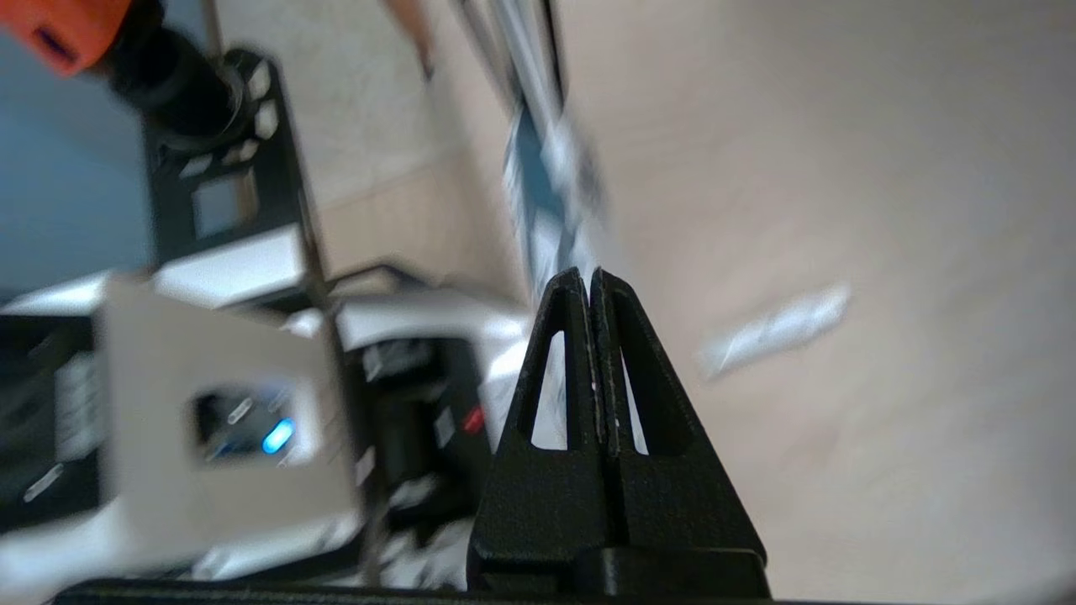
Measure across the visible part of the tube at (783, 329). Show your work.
Real span ≈ 8.3 cm
Opposite edges: (702, 368), (850, 298)
Span in the image = √((850 − 702)² + (368 − 298)²) = 164 px
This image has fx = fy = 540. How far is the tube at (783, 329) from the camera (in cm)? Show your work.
Distance from the camera = focal length × real span / span in the image = 540 × 8.3 / 164 = 27.3 cm
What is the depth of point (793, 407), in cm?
26.0
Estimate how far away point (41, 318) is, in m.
0.23
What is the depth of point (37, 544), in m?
0.22
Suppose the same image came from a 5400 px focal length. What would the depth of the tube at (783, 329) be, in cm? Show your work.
Distance from the camera = focal length × real span / span in the image = 5400 × 8.3 / 164 = 273.3 cm
